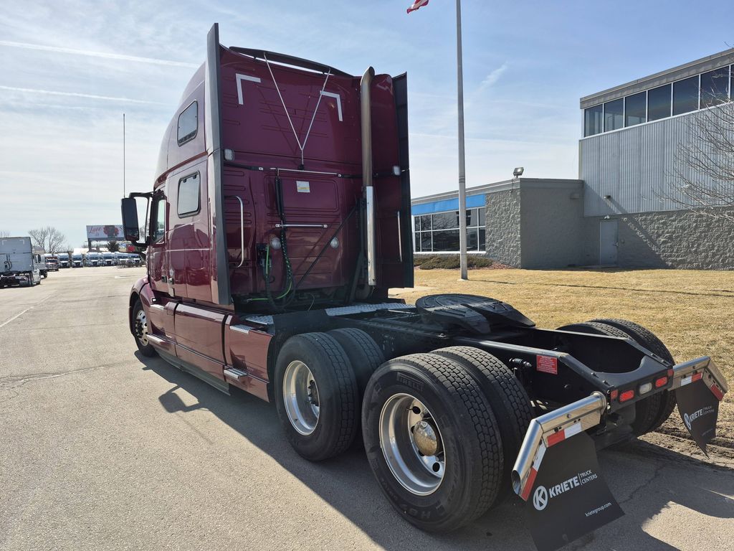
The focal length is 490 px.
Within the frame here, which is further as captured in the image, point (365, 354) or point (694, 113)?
point (694, 113)

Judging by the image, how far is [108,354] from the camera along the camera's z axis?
8.24 metres

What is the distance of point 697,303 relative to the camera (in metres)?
9.71

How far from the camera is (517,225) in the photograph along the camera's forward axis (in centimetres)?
2098

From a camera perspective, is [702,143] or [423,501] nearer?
[423,501]

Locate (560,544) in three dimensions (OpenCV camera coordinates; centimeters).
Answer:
(93, 130, 237)

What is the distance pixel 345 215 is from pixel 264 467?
3.00 meters

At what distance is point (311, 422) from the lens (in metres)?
3.99

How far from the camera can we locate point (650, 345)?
3742mm

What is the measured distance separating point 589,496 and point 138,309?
7238 mm

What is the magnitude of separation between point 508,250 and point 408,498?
19883mm

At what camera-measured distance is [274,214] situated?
5289 mm

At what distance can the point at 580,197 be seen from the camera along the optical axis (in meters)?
22.2

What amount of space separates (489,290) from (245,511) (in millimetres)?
11683

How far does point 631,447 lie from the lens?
3893 millimetres

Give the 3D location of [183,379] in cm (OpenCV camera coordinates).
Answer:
(-243, 137, 650)

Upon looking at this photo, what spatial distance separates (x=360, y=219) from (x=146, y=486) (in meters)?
3.49

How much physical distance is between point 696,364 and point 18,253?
119 ft

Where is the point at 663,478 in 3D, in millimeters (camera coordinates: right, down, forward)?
(2029, 1391, 3365)

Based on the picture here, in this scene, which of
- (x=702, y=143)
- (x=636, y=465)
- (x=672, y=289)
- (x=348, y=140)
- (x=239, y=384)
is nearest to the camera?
(x=636, y=465)

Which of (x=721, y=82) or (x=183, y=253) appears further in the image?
(x=721, y=82)

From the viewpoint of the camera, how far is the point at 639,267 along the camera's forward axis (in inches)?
785

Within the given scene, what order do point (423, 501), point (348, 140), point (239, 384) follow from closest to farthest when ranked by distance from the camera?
point (423, 501) → point (239, 384) → point (348, 140)
